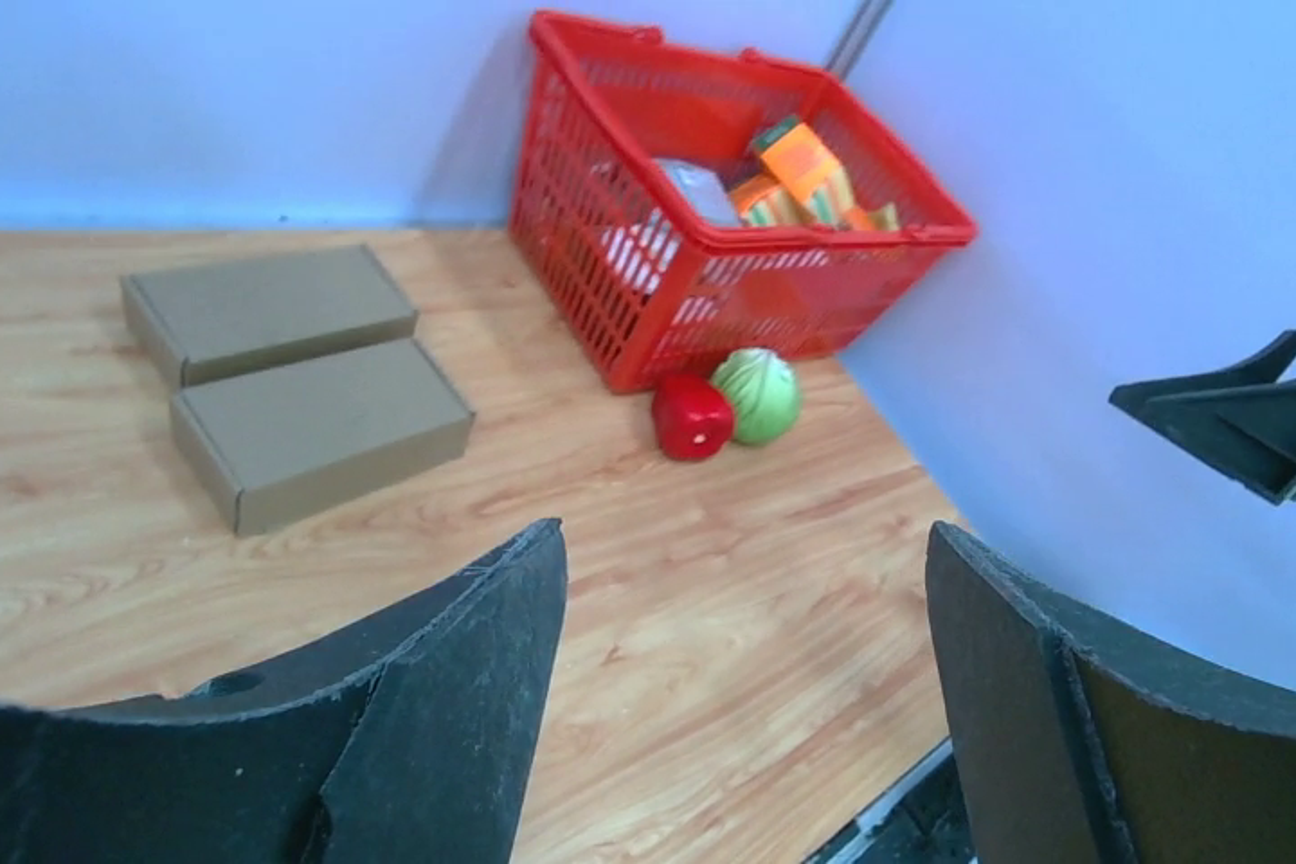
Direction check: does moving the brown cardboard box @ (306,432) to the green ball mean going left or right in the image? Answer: Right.
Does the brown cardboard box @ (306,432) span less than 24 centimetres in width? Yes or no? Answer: Yes.
